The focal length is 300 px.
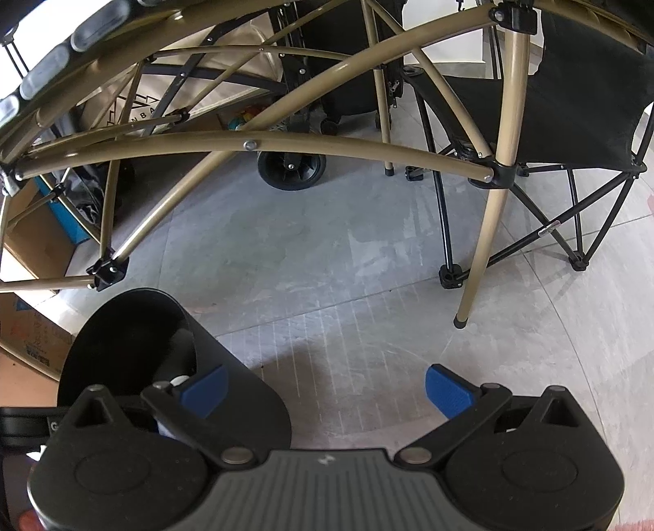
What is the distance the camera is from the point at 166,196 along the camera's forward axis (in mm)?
212

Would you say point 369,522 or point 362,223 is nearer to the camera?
point 369,522

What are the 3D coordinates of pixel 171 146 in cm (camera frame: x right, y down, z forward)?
(-10.1, -9.6, 16.0)

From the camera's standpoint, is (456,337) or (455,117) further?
(456,337)

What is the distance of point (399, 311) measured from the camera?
0.513 meters

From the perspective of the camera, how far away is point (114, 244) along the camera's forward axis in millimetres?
805

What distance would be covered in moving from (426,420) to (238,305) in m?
0.404

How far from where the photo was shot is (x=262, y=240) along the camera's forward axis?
661 millimetres

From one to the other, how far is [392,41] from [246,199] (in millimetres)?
672

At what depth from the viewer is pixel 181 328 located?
13.24 inches

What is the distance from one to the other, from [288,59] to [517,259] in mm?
606

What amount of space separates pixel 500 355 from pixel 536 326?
0.308 ft

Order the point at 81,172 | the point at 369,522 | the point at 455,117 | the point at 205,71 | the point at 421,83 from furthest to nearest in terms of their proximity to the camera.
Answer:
the point at 81,172 → the point at 205,71 → the point at 421,83 → the point at 455,117 → the point at 369,522

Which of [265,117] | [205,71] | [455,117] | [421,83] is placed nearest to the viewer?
[265,117]

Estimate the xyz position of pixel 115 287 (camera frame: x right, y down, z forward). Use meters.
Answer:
(-0.591, -0.020, 0.695)

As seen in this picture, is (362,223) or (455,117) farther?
(362,223)

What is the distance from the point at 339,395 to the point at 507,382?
27.1cm

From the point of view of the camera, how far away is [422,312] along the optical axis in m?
0.504

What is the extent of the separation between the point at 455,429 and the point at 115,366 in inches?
15.79

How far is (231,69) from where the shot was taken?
0.431m

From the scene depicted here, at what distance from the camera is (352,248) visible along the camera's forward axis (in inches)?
23.70

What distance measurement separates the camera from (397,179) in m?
0.690

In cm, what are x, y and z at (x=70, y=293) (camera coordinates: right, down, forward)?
(-86.1, -0.5, 74.3)
